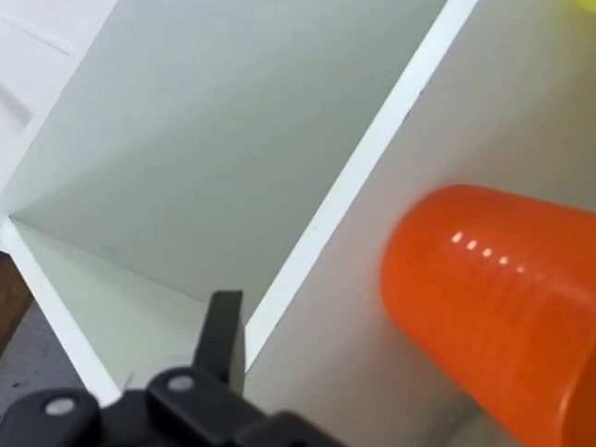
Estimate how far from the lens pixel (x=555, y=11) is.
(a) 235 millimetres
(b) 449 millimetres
(a)

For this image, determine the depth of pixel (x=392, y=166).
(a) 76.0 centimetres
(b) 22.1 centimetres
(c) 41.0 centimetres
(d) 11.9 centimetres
(b)

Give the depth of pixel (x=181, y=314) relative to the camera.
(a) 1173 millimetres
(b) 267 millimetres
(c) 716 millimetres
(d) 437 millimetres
(d)

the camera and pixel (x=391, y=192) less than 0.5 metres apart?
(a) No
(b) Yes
(b)

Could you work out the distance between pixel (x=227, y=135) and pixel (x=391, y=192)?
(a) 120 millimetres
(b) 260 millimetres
(b)

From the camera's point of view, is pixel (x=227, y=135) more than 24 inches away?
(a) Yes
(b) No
(b)

